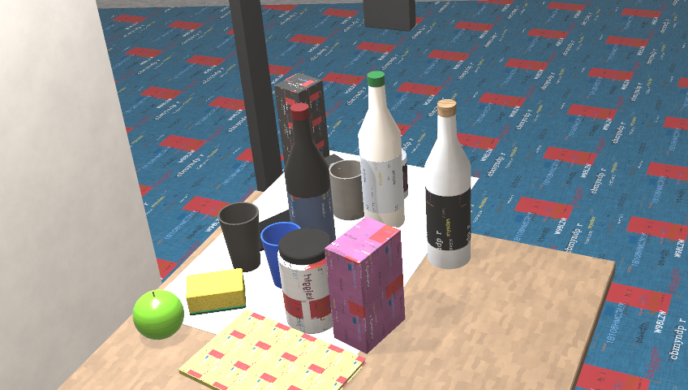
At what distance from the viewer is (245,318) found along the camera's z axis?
1.446 metres

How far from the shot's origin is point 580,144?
339.6 centimetres

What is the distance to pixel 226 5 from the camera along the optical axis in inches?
197.06

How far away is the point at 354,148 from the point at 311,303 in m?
2.162

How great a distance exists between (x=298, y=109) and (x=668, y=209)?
1.960 m

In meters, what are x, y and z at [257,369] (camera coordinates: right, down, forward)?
(-0.131, 0.265, 1.341)

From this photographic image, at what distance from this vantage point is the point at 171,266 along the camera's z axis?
2922 millimetres

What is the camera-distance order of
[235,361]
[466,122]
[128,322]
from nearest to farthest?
[235,361], [128,322], [466,122]

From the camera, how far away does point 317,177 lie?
146.2cm

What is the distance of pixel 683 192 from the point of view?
3.060 m

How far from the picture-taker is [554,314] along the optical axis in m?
1.410

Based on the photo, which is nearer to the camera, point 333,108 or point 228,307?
point 228,307

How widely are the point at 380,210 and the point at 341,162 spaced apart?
135 mm

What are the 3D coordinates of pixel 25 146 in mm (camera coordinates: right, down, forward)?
(-591, -90, 1637)

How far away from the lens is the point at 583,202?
3.056 metres

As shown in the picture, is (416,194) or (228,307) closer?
(228,307)

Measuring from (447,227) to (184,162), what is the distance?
7.178 feet
